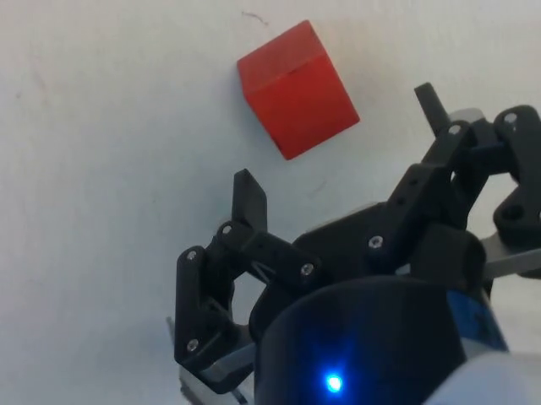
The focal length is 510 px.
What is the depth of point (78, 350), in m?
0.446
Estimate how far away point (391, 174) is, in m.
0.378
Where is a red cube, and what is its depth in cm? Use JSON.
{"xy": [297, 89], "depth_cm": 27.0}
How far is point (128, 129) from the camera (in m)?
0.327
